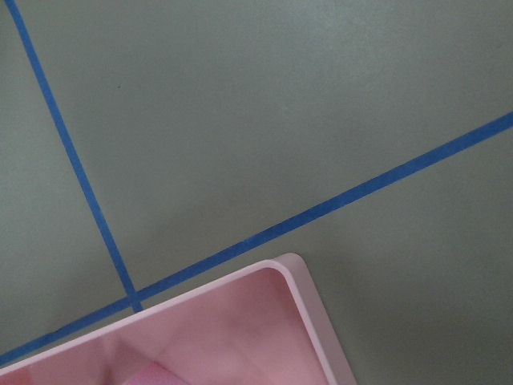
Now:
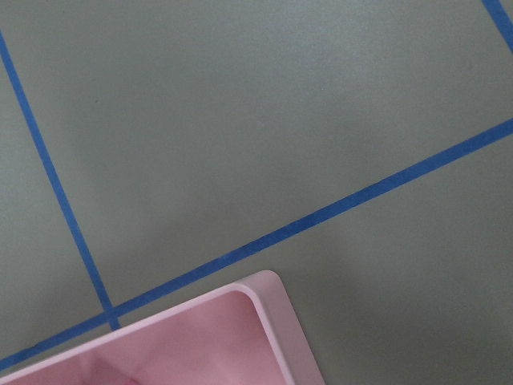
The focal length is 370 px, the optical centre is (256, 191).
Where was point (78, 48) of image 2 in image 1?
[100, 35]
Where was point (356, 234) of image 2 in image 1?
[379, 217]
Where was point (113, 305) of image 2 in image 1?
[136, 289]
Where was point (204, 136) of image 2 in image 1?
[227, 121]
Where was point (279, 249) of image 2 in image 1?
[302, 232]
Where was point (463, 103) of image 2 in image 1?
[487, 86]
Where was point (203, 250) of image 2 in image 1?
[226, 234]
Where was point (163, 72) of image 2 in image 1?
[185, 58]
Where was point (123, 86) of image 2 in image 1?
[146, 72]
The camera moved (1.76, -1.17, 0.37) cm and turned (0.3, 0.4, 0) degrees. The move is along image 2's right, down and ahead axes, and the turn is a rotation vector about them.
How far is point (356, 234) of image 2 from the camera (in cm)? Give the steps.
Same point in image 1: (379, 217)
Lens distortion: small
Without the rotation = (379, 217) rotated by (-0.3, -0.4, 0) degrees = (376, 219)
Shift in x = 376 - 356 = 20 px
Pixels from centre = 376 - 256 = 120 px
Depth = (focal length * move right - pixels from centre * move ahead) / shift = (370 * 1.76 - 120 * 0.37) / 20 = (651.2 - 44.4) / 20 = 606.8 / 20 = 30.3 cm
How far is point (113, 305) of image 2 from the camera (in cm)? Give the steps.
Same point in image 1: (136, 289)
Lens distortion: small
Without the rotation = (136, 289) rotated by (-0.3, -0.4, 0) degrees = (133, 291)
Shift in x = 133 - 113 = 20 px
Pixels from centre = 133 - 256 = -123 px
Depth = (focal length * move right - pixels from centre * move ahead) / shift = (370 * 1.76 - (-123) * 0.37) / 20 = (651.2 - (-45.51)) / 20 = 696.71 / 20 = 34.8 cm
